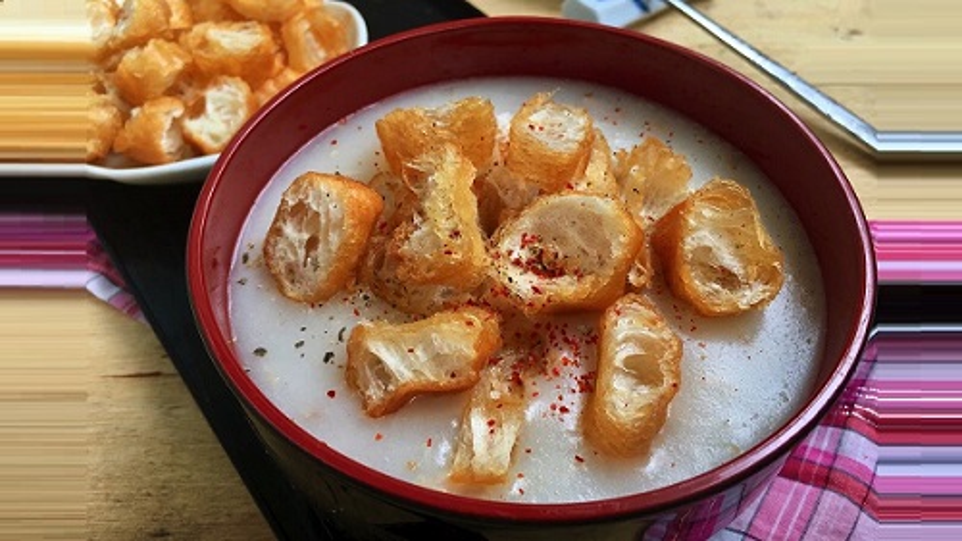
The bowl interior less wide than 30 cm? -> yes
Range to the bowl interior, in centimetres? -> ~32.6 cm
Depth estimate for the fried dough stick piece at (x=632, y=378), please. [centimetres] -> ~25.6 cm
